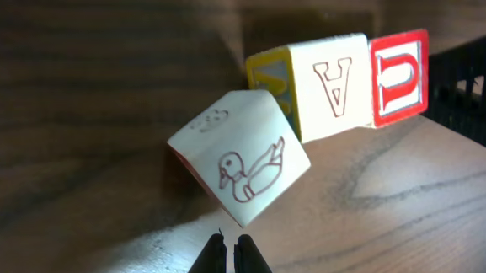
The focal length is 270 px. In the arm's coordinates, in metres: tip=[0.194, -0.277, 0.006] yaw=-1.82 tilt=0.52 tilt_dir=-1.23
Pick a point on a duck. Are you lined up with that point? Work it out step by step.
Duck: at (251, 182)
Spot straight below the gripper: (210, 228)
Gap right in the image ≈ 0.000 m
Gap up in the image ≈ 0.028 m
Image right, in the arm's axes = (cos(yaw), sin(yaw)) = (cos(-1.82), sin(-1.82)) = (-0.247, -0.969)
Image up, in the arm's axes = (-sin(yaw), cos(yaw)) = (0.969, -0.247)
Move = gap right × image right + gap up × image up = 0.000 × (-0.247, -0.969) + 0.028 × (0.969, -0.247) = (0.027, -0.007) m
Goal = tip + move = (0.194, -0.277) + (0.027, -0.007) = (0.221, -0.284) m
Length of the move = √(0.027² + (-0.007)²) = 0.028 m
Lined up (within 0.02 m)? 0.028 ≥ 0.02, so no
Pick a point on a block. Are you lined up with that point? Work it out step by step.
Block: at (237, 147)
Spot straight below the gripper: (210, 228)
Gap right in the image ≈ -0.005 m (measured in the arm's xy plane; from this camera angle, the point appears right of the landing spot)
Gap up in the image ≈ 0.038 m
Image right, in the arm's axes = (cos(yaw), sin(yaw)) = (cos(-1.82), sin(-1.82)) = (-0.247, -0.969)
Image up, in the arm's axes = (-sin(yaw), cos(yaw)) = (0.969, -0.247)
Move = gap right × image right + gap up × image up = -0.005 × (-0.247, -0.969) + 0.038 × (0.969, -0.247) = (0.038, -0.005) m
Goal = tip + move = (0.194, -0.277) + (0.038, -0.005) = (0.232, -0.282) m
Length of the move = √(0.038² + (-0.005)²) = 0.038 m
Lined up (within 0.02 m)? 0.038 ≥ 0.02, so no
